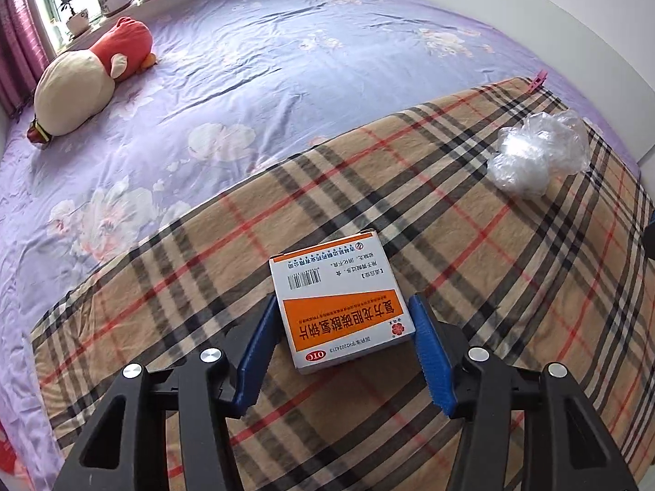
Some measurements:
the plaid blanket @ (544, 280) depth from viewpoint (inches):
5.3
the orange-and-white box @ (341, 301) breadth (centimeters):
4.9
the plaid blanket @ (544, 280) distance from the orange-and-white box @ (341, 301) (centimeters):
12.2
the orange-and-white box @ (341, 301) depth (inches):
4.4
